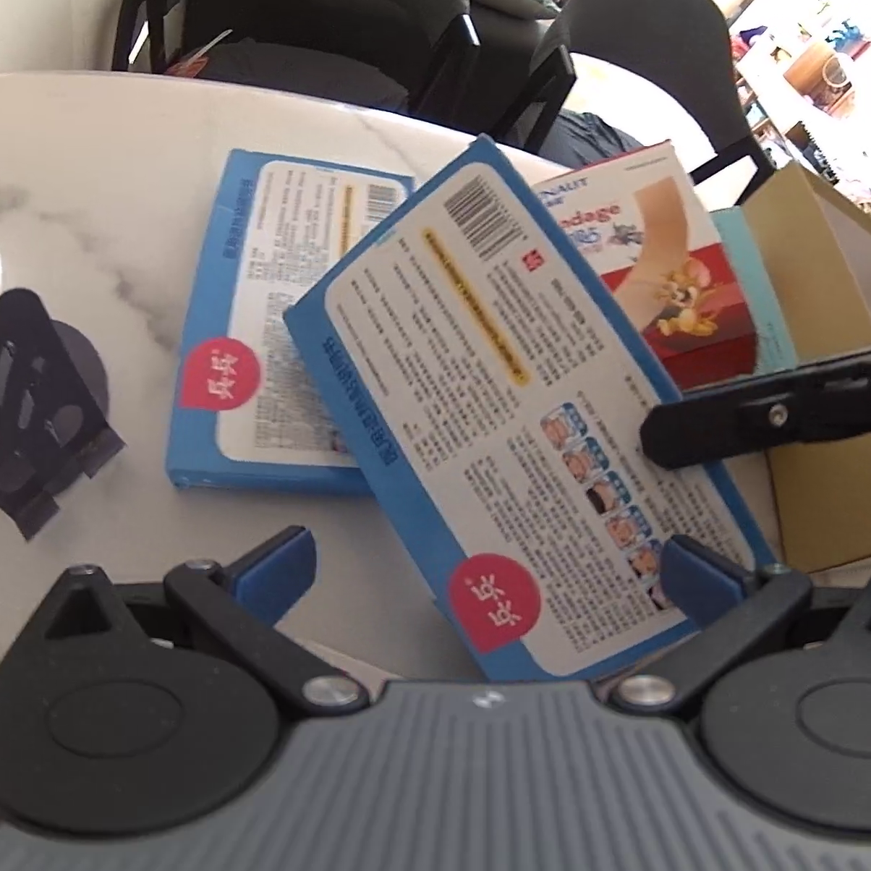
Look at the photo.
- Suppose the image were accidentally flipped horizontally. Would the tan shoebox at (852, 289) then show up to the left or right of the barcode at (474, 207)?
- Left
- Would the tan shoebox at (852, 289) be right of centre in a horizontally flipped copy of this image?
- No
- Compared with the barcode at (474, 207), does the tan shoebox at (852, 289) need the focus ring turned more toward minimum focus?
- No
